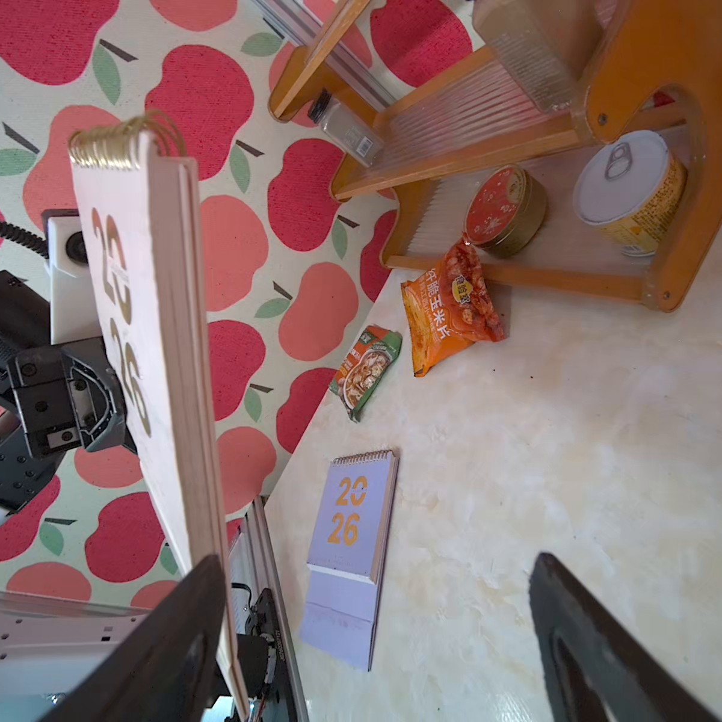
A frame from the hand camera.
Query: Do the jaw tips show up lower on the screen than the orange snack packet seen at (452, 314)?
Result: yes
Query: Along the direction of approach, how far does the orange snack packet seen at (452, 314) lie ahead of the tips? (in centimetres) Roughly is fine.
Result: 38
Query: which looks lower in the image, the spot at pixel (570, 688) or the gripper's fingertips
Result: the spot at pixel (570, 688)
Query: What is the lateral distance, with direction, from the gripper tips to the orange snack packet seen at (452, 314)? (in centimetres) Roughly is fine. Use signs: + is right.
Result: 9
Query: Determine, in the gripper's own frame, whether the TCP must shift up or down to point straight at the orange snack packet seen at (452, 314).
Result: down
